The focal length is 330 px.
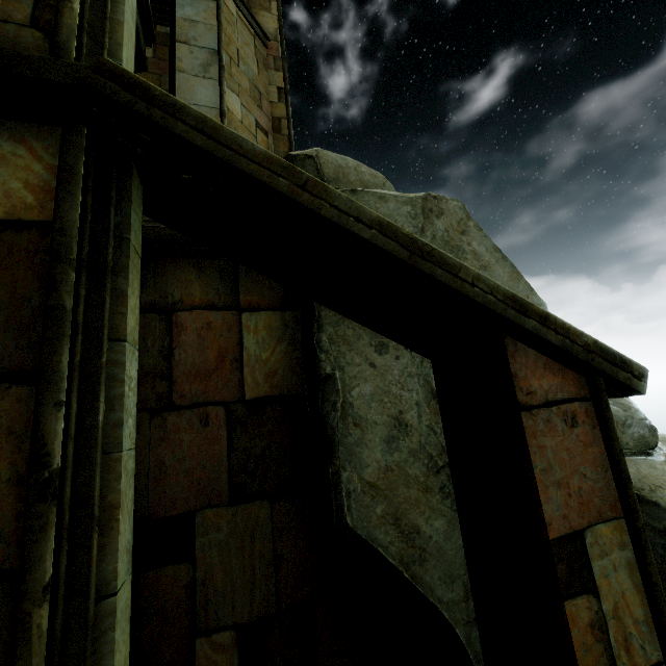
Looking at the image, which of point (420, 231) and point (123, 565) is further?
point (420, 231)

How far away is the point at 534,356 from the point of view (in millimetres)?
2000

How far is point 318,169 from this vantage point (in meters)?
5.86

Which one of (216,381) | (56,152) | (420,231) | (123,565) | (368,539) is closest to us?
(123,565)

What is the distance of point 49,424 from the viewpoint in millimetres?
1262

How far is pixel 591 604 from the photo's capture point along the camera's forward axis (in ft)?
5.57

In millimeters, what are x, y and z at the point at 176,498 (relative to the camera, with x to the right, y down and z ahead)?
(-1708, 1810, 3631)

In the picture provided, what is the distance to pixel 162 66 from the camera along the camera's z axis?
5.68 metres

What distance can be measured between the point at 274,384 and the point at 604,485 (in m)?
3.29

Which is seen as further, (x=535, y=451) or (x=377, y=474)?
(x=377, y=474)

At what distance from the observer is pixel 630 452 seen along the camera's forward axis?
4.40 metres

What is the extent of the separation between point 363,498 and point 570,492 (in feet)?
7.42

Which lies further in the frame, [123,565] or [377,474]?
[377,474]

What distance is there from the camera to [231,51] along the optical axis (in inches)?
240

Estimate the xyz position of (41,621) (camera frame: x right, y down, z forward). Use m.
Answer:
(-0.99, 0.98, 1.13)

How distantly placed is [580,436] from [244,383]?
3.37m

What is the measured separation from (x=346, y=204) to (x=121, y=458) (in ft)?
5.24

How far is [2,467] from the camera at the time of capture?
4.05ft

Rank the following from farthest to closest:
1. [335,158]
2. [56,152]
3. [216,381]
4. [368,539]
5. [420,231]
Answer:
[335,158], [420,231], [216,381], [368,539], [56,152]

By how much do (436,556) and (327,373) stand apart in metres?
2.31

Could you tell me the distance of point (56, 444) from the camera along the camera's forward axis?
4.16 feet

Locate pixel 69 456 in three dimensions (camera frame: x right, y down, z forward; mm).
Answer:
(-1041, 487, 1314)

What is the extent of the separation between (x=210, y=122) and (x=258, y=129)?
18.5ft
